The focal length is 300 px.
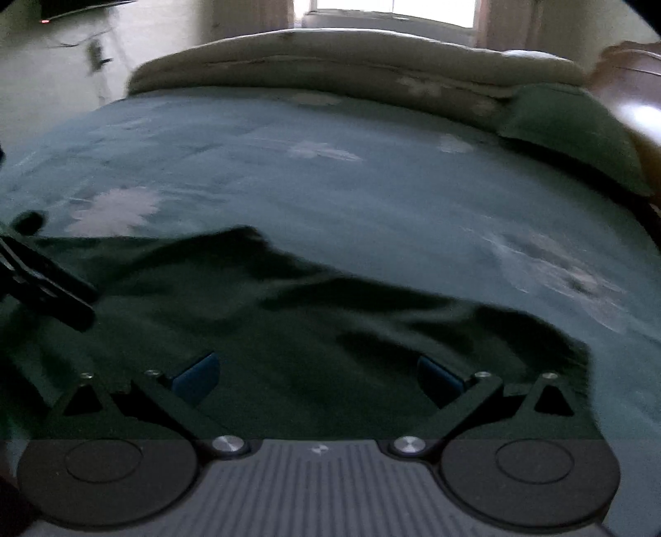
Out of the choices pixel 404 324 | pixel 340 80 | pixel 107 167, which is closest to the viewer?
pixel 404 324

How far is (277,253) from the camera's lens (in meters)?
0.243

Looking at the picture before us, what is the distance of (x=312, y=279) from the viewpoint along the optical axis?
0.738 ft

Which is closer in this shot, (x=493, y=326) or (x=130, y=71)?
(x=493, y=326)

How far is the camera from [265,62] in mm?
843

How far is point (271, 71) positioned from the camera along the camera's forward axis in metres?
0.843

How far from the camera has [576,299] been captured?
234mm

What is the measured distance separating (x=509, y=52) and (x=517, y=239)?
0.727 m

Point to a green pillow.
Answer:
(570, 132)

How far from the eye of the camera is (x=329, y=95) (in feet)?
2.513

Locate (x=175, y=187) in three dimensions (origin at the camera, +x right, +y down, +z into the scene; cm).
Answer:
(-18.6, -12.1, 35.4)

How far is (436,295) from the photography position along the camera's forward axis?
0.702 ft

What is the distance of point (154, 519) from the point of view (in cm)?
3.3

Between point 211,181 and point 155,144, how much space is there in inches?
9.55

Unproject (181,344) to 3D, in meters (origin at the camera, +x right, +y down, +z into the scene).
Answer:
(-0.091, 0.042, 0.187)

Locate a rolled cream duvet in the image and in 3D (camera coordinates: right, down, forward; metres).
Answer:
(351,62), at (0.098, -0.652, 0.746)

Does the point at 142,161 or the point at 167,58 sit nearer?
the point at 142,161

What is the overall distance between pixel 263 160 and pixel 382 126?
0.295 m

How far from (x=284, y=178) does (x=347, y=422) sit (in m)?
0.298

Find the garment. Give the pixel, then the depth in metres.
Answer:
(289, 331), 0.199 metres
